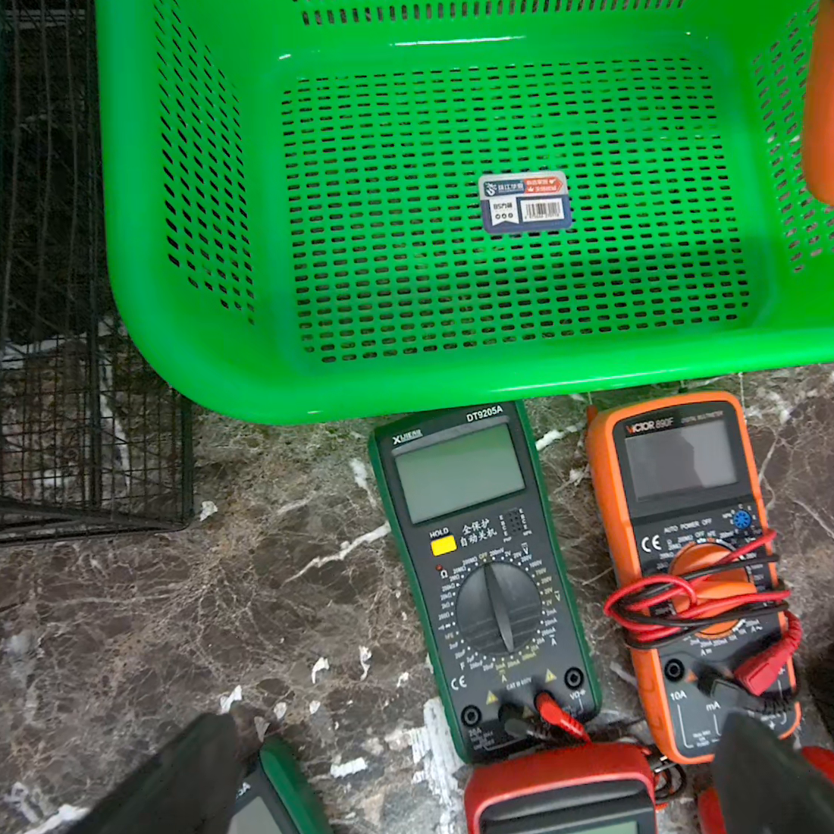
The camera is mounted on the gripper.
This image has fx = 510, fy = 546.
[request] Operator check: the red multimeter at (559, 810) left or right of TCP? Reply in plain English.
[reply] Right for the red multimeter at (559, 810).
[request] Is the orange multimeter at (710, 630) beyond where the jaws end up after a 0.2 m advance along their pointing direction?
[reply] No
[request] I need the offset from my fingertips to the green basket at (305, 127) along my own left/right, up/down and forward/back axes. Reply in plain English.
[reply] About 0.100 m left, 0.113 m up and 0.292 m forward.
[request] Which way is the orange multimeter at (710, 630), left or right of the gripper jaws? Reply in plain English.
[reply] right
[request] tell me up or down in the wrist image to point at the red multimeter at (559, 810)
Reply in plain English.
[reply] Shift down.
